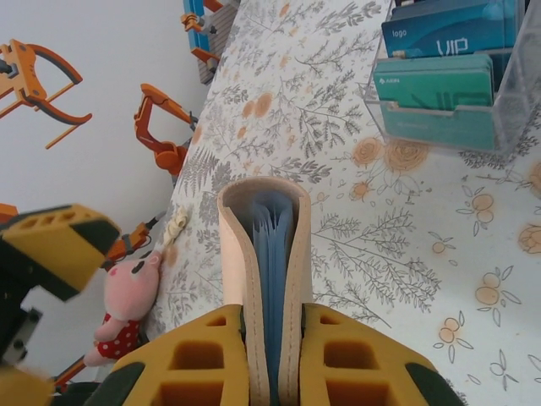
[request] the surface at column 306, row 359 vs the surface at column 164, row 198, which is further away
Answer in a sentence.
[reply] I think the surface at column 164, row 198.
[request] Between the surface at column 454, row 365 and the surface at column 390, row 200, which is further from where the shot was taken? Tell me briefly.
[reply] The surface at column 390, row 200.
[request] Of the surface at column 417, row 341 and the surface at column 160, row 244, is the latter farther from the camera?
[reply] Yep.
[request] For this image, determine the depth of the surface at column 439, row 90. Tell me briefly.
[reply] Around 0.222 m.
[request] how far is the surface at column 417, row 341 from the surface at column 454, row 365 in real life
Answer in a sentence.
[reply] They're about 0.027 m apart.
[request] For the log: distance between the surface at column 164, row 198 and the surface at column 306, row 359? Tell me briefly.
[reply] Roughly 0.727 m.
